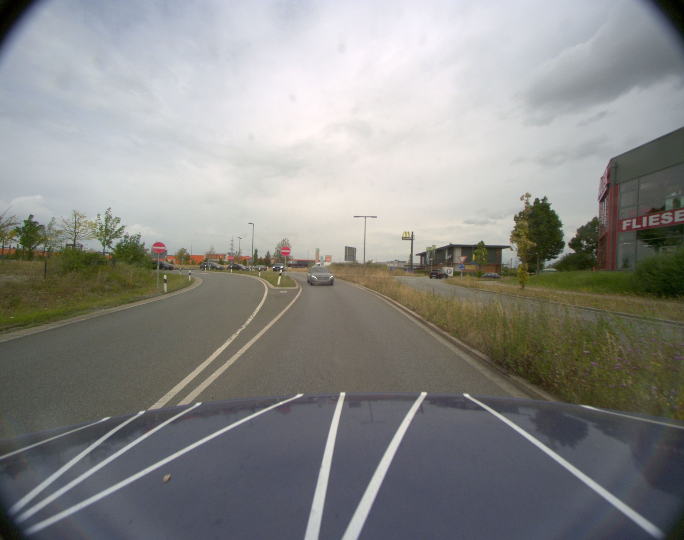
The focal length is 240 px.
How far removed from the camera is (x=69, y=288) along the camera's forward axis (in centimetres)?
1217

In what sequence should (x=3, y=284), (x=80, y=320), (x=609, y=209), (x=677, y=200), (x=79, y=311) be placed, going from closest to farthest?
1. (x=80, y=320)
2. (x=79, y=311)
3. (x=3, y=284)
4. (x=677, y=200)
5. (x=609, y=209)

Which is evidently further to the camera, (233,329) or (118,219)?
(118,219)

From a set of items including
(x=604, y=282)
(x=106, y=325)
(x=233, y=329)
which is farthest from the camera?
(x=604, y=282)

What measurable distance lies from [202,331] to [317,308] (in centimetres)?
428

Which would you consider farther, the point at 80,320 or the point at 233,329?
the point at 80,320

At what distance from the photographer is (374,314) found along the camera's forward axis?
8219 millimetres

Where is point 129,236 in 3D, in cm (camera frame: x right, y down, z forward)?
(-2435, -407, 2740)

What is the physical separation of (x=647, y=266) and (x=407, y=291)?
12592mm

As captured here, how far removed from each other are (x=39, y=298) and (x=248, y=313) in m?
10.6

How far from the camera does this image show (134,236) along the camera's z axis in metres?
27.3

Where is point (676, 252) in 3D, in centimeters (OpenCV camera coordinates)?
(1624, -96, 1172)

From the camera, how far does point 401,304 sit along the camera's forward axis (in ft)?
33.4

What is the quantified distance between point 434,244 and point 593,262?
49.4m

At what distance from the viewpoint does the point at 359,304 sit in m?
10.6

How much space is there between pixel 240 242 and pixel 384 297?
1825 inches

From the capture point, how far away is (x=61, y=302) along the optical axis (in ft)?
37.4

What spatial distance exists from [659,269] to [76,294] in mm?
29635

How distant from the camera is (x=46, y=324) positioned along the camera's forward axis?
7.54 m

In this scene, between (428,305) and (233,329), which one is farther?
(428,305)

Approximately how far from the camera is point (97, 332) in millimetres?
6637

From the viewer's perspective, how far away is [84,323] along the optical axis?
7.62 m

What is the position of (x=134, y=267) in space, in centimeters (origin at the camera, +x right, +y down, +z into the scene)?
(-2068, -52, 2379)
